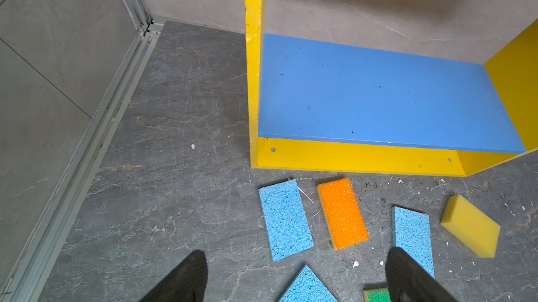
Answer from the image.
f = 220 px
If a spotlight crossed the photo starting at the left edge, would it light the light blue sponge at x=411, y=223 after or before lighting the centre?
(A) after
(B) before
A
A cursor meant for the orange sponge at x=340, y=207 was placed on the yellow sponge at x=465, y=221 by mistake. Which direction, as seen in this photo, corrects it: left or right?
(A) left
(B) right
A
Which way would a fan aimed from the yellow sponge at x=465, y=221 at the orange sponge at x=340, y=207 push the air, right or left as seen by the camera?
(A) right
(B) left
B
